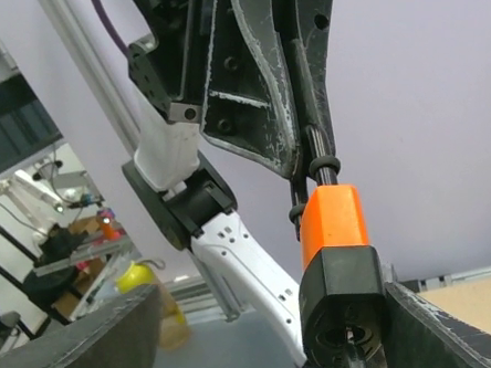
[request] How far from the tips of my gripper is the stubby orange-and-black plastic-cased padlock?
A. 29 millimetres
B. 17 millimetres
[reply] A
